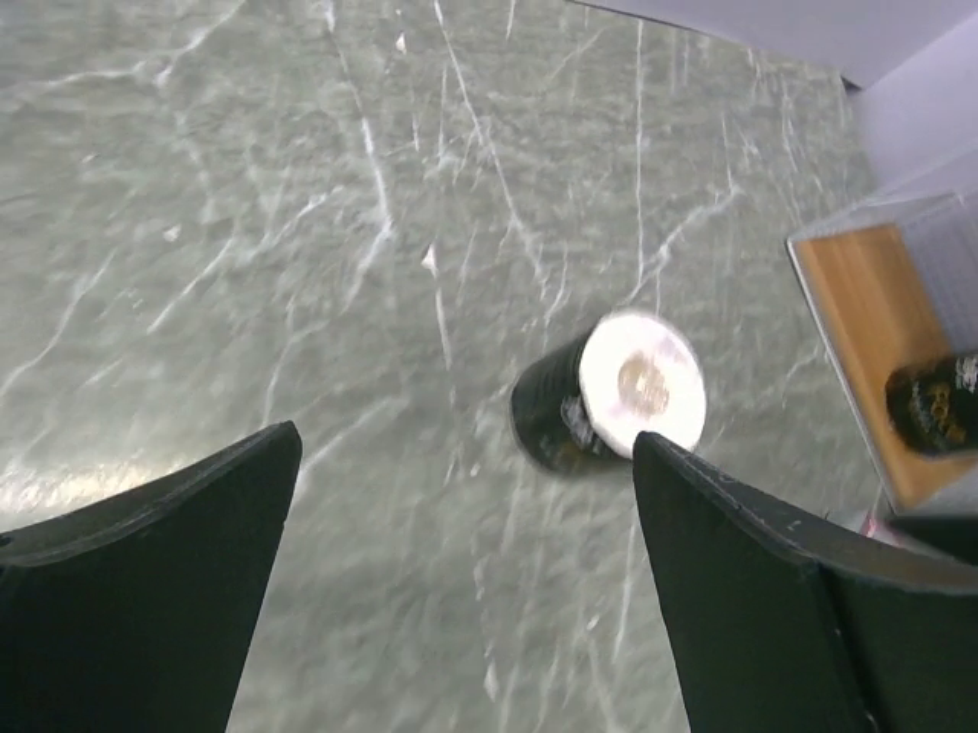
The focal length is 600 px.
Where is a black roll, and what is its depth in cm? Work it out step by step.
Location: (935, 400)
Endpoints: (932, 361), (932, 455)
Span in pixels = 455 − 361 = 94 px
Physical span ≈ 9.4 cm
Distance from the camera = focal length × physical span ÷ span in pixels = 600 × 9.4 ÷ 94 = 60.0 cm
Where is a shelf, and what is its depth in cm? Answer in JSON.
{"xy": [859, 344], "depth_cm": 62.2}
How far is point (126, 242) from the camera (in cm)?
37.4
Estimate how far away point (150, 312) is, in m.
0.370
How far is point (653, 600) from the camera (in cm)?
46.1
